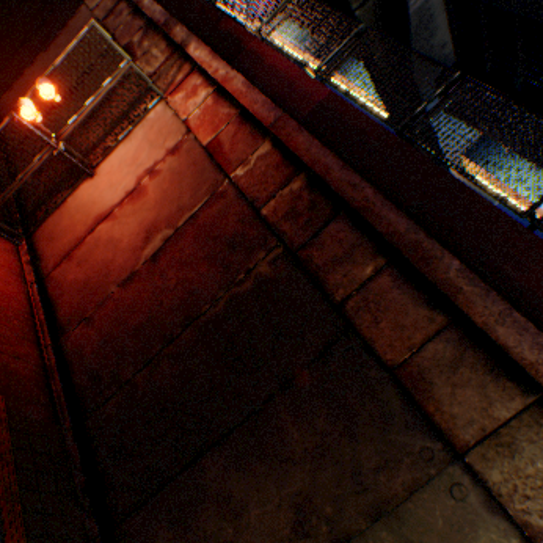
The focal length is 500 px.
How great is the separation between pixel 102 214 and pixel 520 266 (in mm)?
8275

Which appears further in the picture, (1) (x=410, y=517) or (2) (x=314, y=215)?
(2) (x=314, y=215)

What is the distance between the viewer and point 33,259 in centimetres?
1153

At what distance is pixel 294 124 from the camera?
28.3 ft

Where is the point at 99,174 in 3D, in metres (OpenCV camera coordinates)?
(-4.02, -2.22, 11.71)

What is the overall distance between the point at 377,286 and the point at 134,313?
4.51 m

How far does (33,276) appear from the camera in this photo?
1098cm

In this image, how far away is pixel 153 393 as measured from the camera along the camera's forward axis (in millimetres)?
7783

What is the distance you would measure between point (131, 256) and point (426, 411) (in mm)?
6357

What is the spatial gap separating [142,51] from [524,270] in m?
11.2

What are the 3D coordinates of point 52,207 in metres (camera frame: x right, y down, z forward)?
(-5.28, -1.50, 11.96)

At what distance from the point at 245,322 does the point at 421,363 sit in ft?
8.87

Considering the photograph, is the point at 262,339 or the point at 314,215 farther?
the point at 314,215

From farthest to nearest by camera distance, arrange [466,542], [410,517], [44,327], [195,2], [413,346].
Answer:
[195,2] > [44,327] > [413,346] > [410,517] > [466,542]

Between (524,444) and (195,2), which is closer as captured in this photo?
(524,444)

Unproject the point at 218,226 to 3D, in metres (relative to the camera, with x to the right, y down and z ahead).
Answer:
(-0.93, -0.75, 8.77)

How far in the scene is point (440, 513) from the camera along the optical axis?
5042mm

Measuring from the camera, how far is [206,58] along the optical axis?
11088 millimetres

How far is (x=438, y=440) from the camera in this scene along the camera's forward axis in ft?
17.7

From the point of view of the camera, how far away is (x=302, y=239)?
25.0 feet

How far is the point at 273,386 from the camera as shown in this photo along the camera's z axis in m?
6.74

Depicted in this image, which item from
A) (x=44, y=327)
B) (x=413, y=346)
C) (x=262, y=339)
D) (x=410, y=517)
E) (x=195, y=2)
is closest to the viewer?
(x=410, y=517)

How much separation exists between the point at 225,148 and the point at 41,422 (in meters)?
5.85
